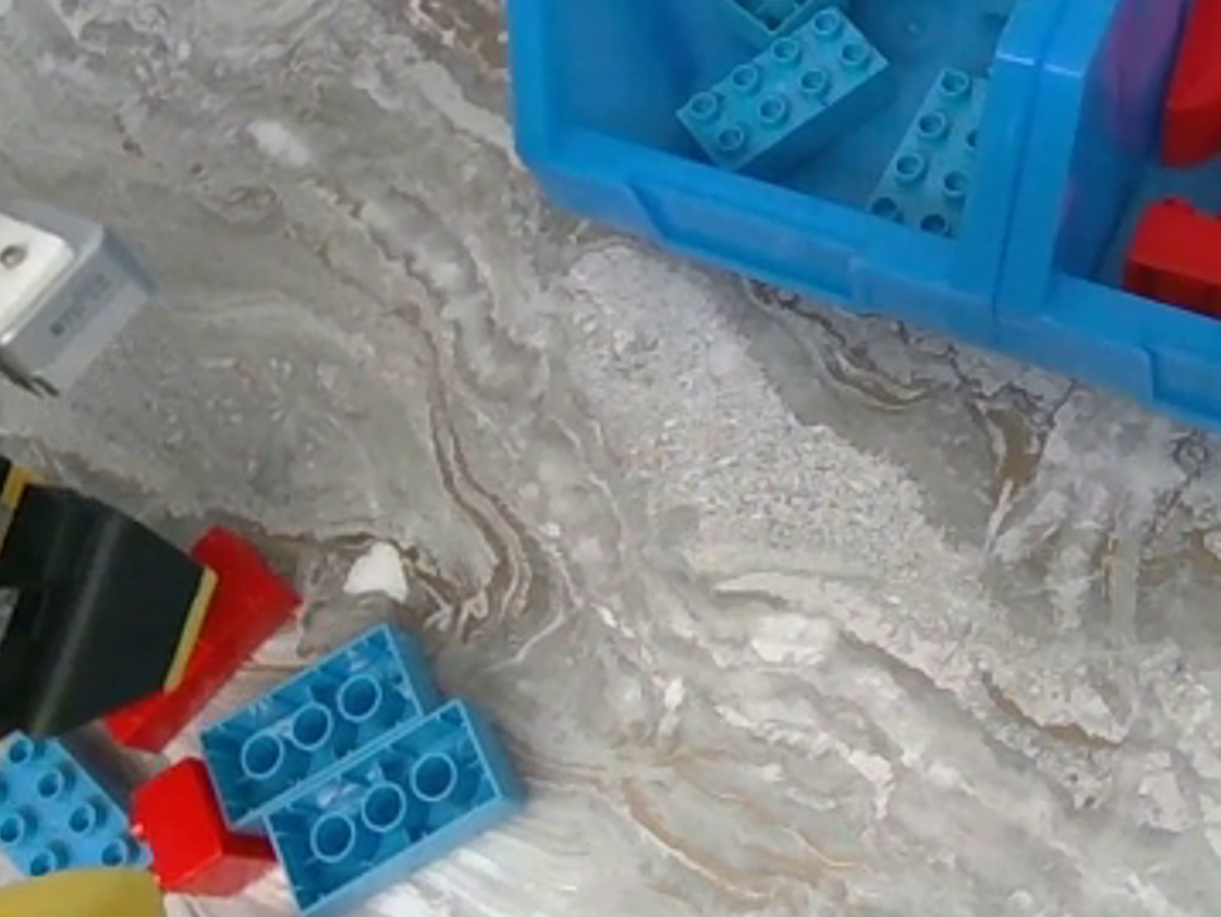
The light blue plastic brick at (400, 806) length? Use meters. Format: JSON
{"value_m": 0.068}

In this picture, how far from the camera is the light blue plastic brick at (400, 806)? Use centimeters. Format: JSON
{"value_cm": 36.2}

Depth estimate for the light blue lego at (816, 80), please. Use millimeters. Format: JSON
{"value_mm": 426}

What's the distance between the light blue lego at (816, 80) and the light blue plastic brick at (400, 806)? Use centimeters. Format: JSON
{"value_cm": 25.1}

